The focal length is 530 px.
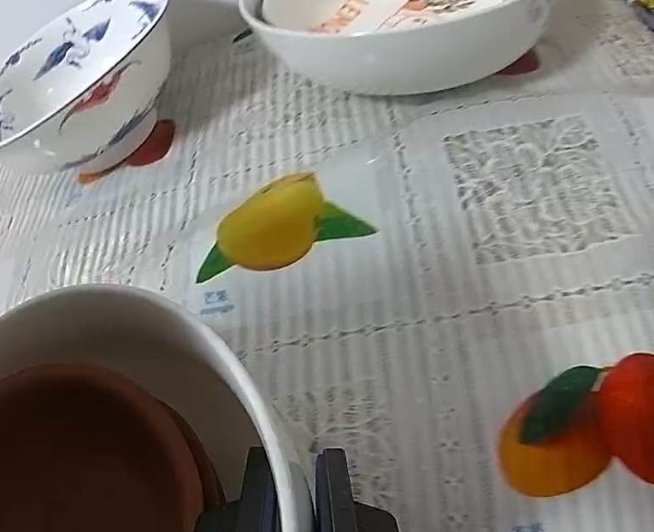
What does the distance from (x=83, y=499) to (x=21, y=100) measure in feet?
1.21

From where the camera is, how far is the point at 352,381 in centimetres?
20.9

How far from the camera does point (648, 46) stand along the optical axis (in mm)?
280

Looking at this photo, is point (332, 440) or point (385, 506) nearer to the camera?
point (385, 506)

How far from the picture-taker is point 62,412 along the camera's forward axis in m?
0.12

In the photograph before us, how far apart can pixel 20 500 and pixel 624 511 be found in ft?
0.63

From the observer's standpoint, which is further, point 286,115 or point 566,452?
point 286,115

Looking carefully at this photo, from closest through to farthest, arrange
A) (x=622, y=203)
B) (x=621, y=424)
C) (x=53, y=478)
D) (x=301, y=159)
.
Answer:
(x=53, y=478) → (x=621, y=424) → (x=622, y=203) → (x=301, y=159)

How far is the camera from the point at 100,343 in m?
0.13

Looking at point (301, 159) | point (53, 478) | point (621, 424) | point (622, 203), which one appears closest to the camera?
point (53, 478)

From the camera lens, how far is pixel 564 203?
231mm

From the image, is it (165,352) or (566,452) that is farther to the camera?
(566,452)

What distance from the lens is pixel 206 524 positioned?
87 mm

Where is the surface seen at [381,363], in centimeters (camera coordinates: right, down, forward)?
(2.2, 3.9, 21.1)

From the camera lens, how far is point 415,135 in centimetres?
26.8

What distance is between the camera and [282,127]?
0.32m

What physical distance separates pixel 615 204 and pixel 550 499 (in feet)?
0.46

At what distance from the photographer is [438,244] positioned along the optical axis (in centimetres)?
23.6

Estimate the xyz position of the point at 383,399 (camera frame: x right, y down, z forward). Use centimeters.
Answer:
(2.2, 5.2, 20.1)

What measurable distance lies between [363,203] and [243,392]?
0.17 m

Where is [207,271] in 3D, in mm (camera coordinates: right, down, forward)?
(-59, 2, 256)

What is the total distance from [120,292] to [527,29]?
235mm

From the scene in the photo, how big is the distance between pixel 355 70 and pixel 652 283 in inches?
6.89
